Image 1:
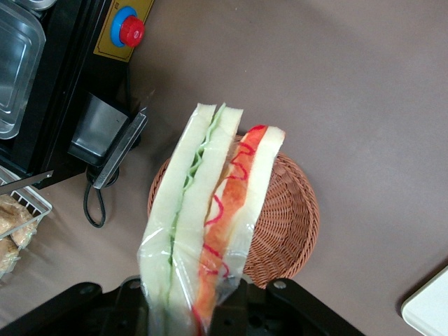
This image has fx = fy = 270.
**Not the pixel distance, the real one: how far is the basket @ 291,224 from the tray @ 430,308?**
11.9 in.

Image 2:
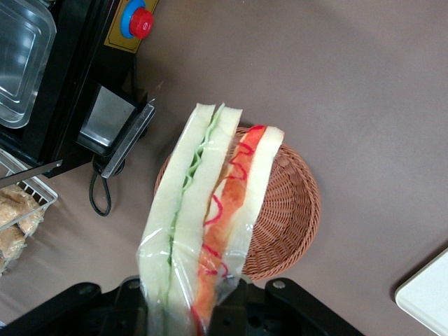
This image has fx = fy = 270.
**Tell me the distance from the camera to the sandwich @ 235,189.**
5.0 in.

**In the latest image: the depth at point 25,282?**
26.8 in.

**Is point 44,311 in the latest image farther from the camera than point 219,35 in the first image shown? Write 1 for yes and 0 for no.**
0

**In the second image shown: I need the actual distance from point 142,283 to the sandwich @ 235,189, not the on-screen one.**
2.2 in.

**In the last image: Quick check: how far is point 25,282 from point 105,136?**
19.5 in.

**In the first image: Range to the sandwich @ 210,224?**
4.4 in.

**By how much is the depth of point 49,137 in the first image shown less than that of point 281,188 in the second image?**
4.0 in.

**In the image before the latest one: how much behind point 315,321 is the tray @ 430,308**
16.1 in.

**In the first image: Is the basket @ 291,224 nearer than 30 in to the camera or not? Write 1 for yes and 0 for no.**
1

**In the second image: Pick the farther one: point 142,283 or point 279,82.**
Point 279,82.

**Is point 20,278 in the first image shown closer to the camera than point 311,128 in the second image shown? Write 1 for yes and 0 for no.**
0

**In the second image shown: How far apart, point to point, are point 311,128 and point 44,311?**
17.6 in.

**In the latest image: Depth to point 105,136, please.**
18.7 in.

